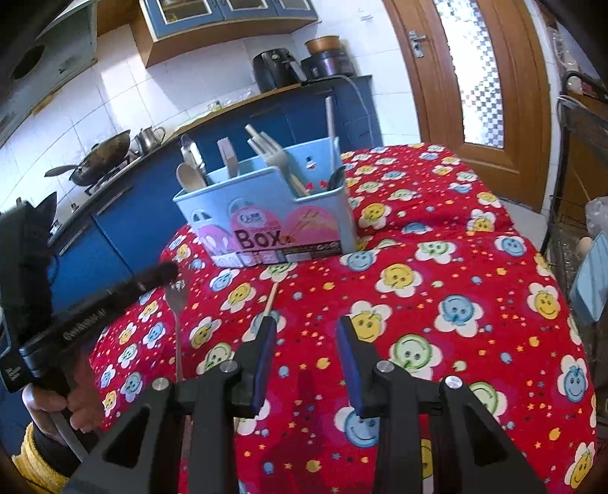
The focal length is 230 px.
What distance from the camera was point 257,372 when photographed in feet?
0.259

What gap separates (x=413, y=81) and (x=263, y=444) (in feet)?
5.274

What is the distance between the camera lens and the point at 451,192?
25.5 cm

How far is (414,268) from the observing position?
191 mm

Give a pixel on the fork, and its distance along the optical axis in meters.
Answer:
(176, 300), 0.185 meters

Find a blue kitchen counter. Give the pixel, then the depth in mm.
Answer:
(265, 125), 831 mm

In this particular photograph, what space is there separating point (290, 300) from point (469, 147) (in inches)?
57.66

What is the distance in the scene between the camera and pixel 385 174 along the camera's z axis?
0.344 meters

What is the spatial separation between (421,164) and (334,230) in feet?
0.826

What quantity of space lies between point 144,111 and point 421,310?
1.408 meters

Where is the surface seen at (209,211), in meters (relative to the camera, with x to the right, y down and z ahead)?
(-0.103, -0.057, 0.233)

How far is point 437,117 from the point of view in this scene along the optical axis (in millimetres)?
1023

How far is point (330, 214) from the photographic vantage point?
0.214 m

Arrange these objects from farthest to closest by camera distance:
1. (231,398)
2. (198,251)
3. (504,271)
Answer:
(198,251), (504,271), (231,398)

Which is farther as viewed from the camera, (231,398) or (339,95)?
(339,95)

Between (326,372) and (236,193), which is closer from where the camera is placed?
(326,372)

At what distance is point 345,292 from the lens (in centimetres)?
19.9

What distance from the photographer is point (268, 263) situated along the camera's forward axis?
27.1cm

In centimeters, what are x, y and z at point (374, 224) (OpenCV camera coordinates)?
(8.4, -4.8, 27.1)

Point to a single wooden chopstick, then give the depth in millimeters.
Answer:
[271, 300], 218 millimeters
